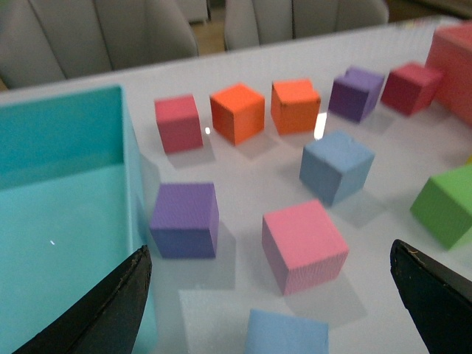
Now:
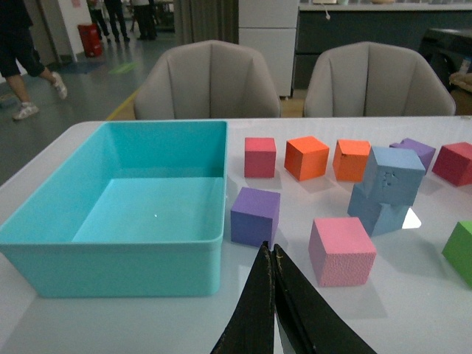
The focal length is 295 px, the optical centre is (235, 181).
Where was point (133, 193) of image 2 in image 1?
[14, 213]
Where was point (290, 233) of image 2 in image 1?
[237, 225]
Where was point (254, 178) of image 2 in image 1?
[179, 153]
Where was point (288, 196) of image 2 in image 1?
[225, 172]
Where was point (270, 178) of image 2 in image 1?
[198, 149]
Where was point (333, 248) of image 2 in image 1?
[295, 258]
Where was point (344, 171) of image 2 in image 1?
[287, 123]
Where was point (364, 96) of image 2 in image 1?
[291, 13]
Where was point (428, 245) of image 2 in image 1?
[393, 203]
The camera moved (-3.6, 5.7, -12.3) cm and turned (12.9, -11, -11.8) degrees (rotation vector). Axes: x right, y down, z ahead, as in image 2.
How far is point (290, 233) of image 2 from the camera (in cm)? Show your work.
Same point in image 1: (237, 225)
Lens distortion: small
With the camera's turn undone = (237, 225) rotated by (-12.9, 11, 11.8) degrees = (279, 303)
Shift in y = 303 - 233 = 70 px
Pixels from centre = 303 - 181 = 122 px
Depth = (focal length · move down - pixels from centre · move ahead) / shift = (295 · 5.7 - 122 · (-12.3)) / 70 = (1681.5 - (-1500.6)) / 70 = 3182.1 / 70 = 45.5 cm
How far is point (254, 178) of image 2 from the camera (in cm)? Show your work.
Same point in image 1: (179, 153)
Lens distortion: small
With the camera's turn undone = (179, 153) rotated by (-12.9, 11, 11.8) degrees = (236, 214)
Shift in y = 214 - 178 = 36 px
Pixels from centre = 214 - 181 = 33 px
Depth = (focal length · move down - pixels from centre · move ahead) / shift = (295 · 5.7 - 33 · (-12.3)) / 36 = (1681.5 - (-405.9)) / 36 = 2087.4 / 36 = 58.0 cm
